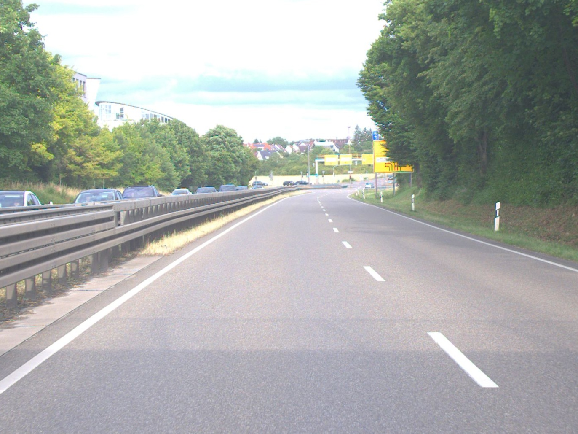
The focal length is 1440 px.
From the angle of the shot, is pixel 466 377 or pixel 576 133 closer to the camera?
pixel 466 377

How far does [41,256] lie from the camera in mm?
16468

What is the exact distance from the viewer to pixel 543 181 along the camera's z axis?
62.0 meters

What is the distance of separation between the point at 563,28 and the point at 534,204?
23.4 meters

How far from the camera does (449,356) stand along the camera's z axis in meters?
12.8

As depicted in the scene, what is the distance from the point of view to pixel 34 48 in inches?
2975

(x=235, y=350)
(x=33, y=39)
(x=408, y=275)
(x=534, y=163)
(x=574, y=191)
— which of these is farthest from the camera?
(x=33, y=39)

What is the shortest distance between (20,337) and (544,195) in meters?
46.5

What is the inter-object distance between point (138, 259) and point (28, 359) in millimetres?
16249

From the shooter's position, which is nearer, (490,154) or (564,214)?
(564,214)

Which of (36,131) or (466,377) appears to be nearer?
(466,377)

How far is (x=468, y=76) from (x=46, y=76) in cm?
2308

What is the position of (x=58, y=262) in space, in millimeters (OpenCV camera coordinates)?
(-2875, 561, 18006)

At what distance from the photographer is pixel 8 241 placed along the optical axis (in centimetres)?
1489

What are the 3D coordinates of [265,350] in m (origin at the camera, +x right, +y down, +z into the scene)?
(-0.21, 1.20, 13.05)

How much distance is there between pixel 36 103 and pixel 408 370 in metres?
65.3

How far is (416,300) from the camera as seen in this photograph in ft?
61.1

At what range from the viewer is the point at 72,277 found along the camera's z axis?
21.0 meters

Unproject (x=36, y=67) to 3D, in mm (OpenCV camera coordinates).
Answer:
(-13190, -7756, 75281)

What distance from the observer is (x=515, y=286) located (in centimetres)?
2124

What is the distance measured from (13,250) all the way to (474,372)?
555cm

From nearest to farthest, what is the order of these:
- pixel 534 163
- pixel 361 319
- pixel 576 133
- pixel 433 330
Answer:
pixel 433 330 → pixel 361 319 → pixel 576 133 → pixel 534 163

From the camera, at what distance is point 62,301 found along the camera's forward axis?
60.4ft
